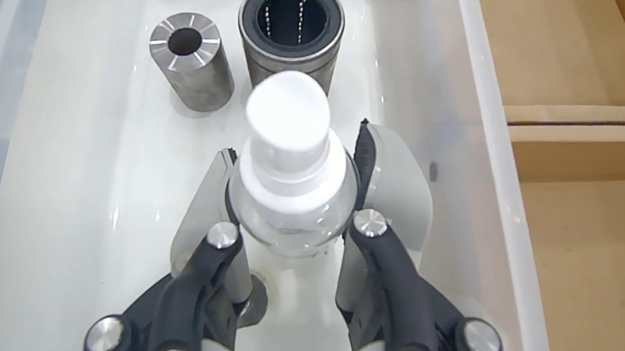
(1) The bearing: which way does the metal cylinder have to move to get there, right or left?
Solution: right
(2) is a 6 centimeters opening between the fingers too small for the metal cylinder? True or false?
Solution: False
